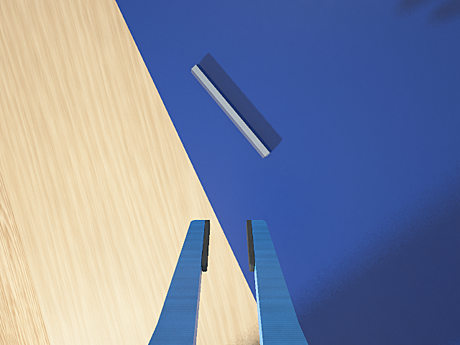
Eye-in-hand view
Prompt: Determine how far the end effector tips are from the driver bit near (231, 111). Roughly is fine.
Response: 10 centimetres

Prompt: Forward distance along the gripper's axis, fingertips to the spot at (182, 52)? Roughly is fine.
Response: 13 centimetres

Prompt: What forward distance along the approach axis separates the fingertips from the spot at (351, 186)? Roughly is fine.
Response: 6 centimetres

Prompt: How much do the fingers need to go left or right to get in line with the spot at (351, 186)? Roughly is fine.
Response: right 9 centimetres

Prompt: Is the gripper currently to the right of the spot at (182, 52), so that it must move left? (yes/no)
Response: yes

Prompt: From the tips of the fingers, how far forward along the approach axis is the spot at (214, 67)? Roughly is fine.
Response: 12 centimetres

